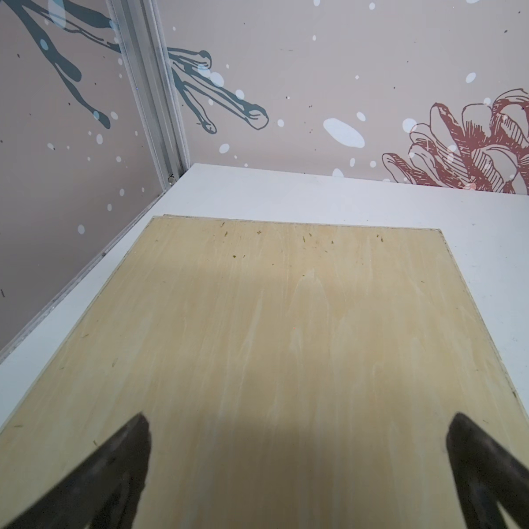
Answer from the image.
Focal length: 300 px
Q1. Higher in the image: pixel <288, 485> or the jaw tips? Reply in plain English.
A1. In the image, the jaw tips appear higher than pixel <288, 485>.

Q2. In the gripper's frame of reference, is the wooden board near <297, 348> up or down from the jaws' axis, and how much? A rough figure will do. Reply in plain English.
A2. You'd move 58mm down.

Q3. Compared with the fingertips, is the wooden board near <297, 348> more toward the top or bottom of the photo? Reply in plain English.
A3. The wooden board near <297, 348> is closer to the top edge than the fingertips.

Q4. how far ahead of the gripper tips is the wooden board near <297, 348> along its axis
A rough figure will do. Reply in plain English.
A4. That'd be 97mm.

